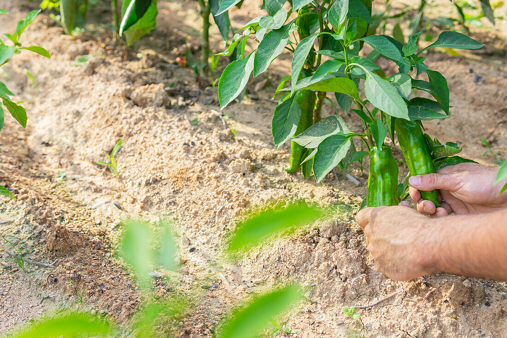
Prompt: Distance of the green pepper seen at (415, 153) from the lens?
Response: It's roughly 75.1 centimetres from the lens.

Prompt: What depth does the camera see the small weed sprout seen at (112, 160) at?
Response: Its depth is about 99.0 centimetres.

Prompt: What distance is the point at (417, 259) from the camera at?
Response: The point at (417, 259) sits about 67.3 centimetres away.

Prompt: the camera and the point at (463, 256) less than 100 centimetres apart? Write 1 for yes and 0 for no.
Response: 1

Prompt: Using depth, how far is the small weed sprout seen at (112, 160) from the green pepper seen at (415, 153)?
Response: Roughly 53.0 centimetres.

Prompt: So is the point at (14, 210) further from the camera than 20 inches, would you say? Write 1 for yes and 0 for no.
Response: 1

